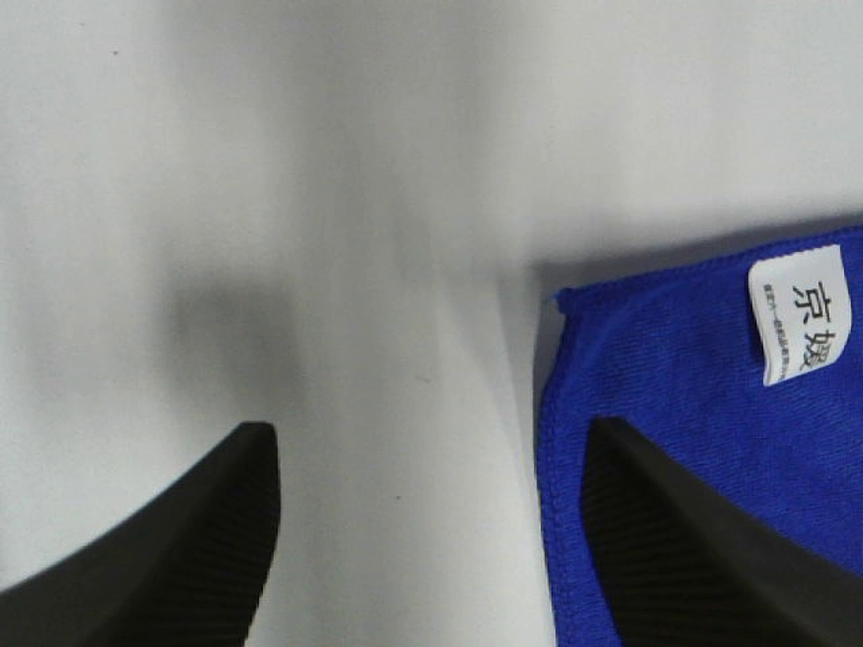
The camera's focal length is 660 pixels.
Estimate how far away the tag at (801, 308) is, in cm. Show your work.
True span ≈ 2.9 cm
Edges: (793, 254), (811, 370)
Span in the image = √((811 − 793)² + (370 − 254)²) = 117 px
Depth = focal length × true span / span in the image = 660 × 2.9 / 117 = 16.4 cm
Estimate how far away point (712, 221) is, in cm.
17.1
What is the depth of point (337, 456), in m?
0.165
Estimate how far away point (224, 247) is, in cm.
15.1
